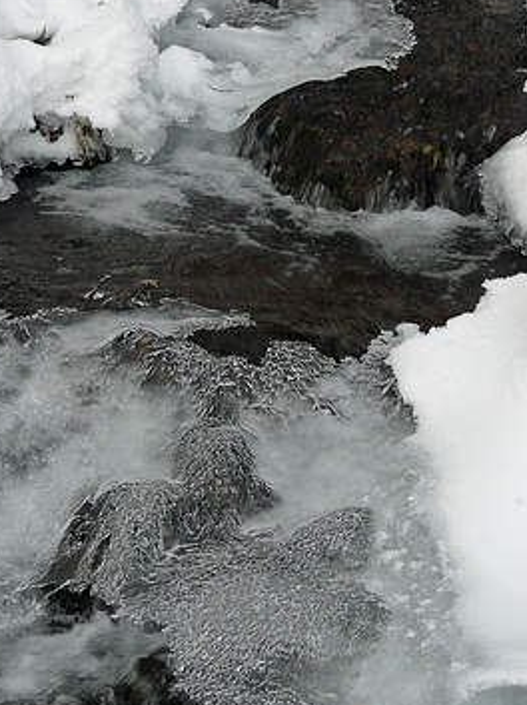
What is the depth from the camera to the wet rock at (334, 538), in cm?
284.2
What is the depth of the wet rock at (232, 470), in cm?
305.2
